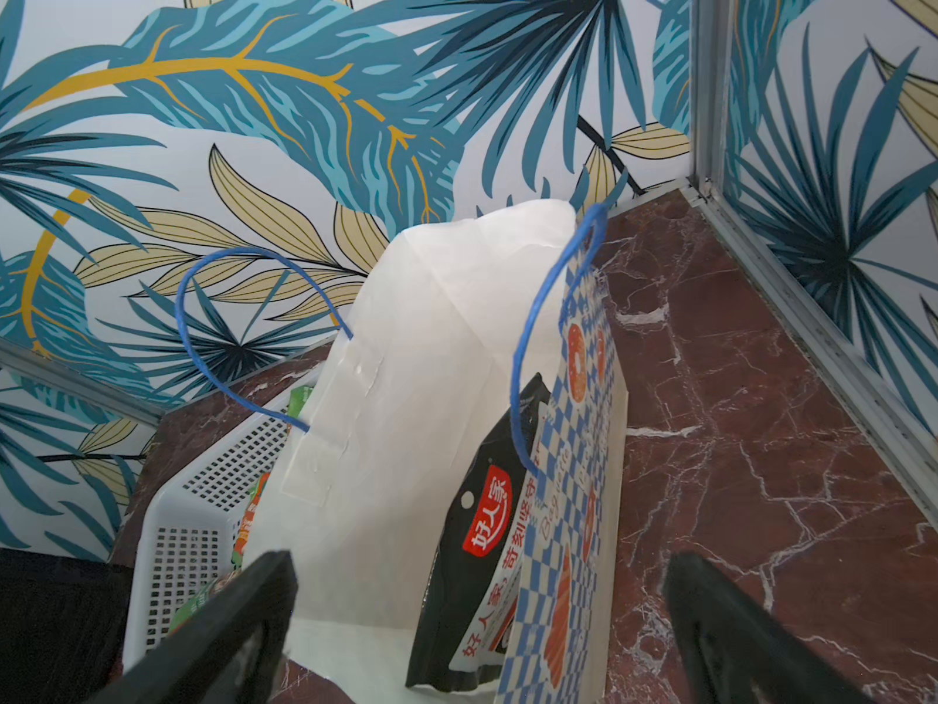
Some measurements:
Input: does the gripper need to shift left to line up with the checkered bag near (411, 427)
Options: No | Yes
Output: Yes
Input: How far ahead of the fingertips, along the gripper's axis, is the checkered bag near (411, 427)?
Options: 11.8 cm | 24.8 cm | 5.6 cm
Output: 24.8 cm
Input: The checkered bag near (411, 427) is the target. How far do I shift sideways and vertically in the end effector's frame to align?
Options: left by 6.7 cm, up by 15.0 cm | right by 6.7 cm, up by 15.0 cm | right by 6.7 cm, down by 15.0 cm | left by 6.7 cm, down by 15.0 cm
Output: left by 6.7 cm, down by 15.0 cm
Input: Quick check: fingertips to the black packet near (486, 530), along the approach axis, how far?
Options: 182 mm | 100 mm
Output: 100 mm
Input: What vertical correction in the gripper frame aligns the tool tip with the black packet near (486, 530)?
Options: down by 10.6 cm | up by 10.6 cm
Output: down by 10.6 cm
